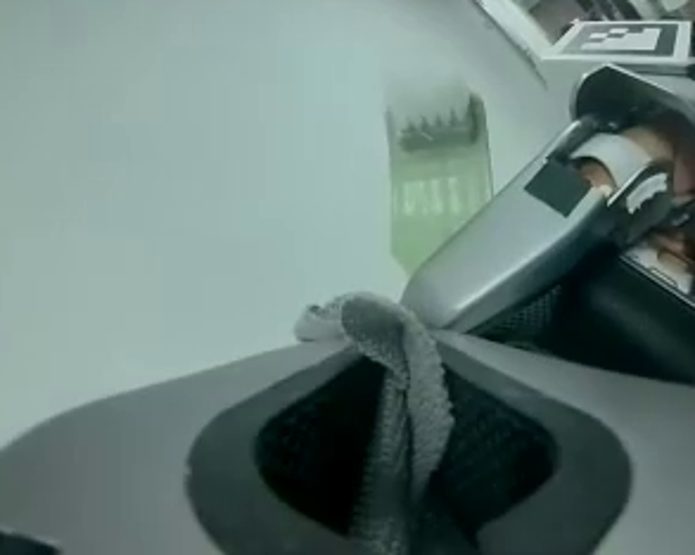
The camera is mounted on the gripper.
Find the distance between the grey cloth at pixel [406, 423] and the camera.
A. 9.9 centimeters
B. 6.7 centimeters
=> A. 9.9 centimeters
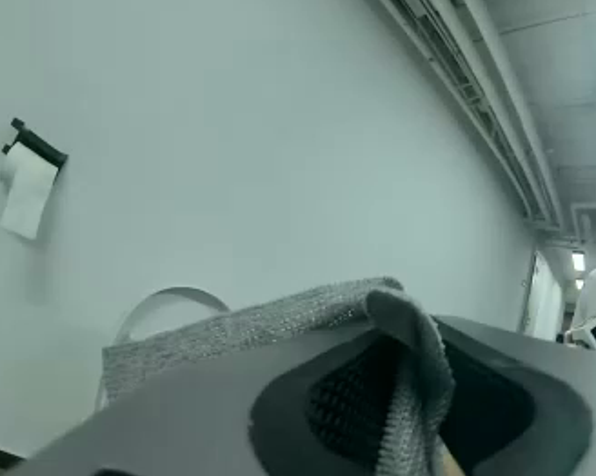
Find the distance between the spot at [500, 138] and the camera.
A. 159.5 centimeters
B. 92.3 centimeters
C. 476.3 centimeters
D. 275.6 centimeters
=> A. 159.5 centimeters
